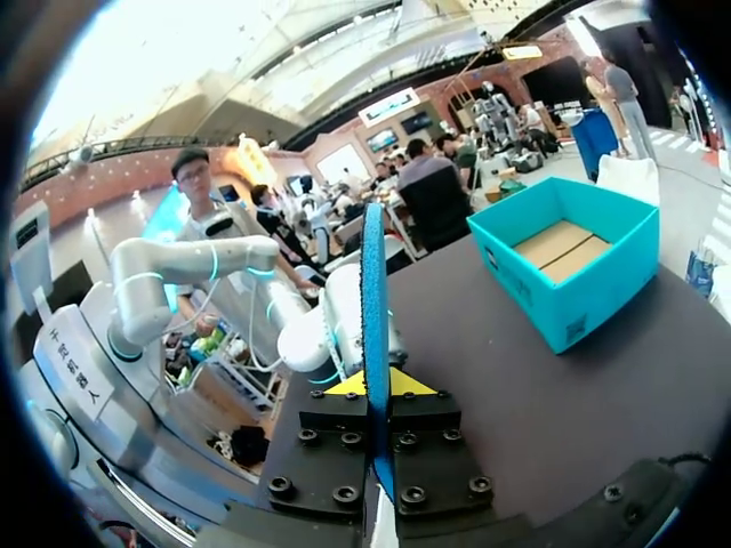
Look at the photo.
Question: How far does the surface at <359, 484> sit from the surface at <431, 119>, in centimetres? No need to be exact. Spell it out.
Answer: Seven hundred fifty-four centimetres

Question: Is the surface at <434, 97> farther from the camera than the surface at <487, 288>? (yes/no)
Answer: Yes

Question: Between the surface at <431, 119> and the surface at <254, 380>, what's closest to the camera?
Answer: The surface at <254, 380>

